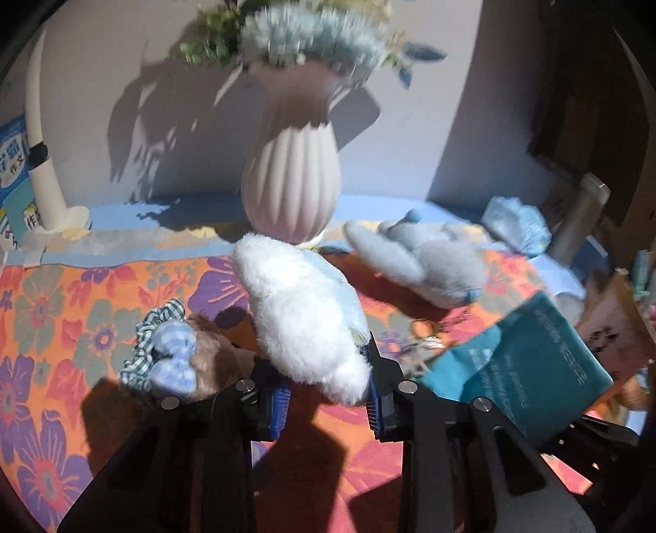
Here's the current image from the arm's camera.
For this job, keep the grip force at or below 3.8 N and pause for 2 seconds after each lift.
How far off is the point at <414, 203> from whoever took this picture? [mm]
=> 385 mm
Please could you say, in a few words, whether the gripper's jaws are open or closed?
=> Open, with jaws apart
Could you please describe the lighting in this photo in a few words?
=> Bright light with strong shadows
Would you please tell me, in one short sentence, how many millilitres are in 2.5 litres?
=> There are 2,500 millilitres in 2.5 litres.
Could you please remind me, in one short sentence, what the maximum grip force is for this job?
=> The maximum grip force is 3.8 N.
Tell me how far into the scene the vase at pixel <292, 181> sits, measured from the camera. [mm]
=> 184 mm
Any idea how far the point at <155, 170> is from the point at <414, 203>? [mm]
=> 401 mm
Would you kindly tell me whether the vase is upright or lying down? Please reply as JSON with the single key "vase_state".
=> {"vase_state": "upright"}
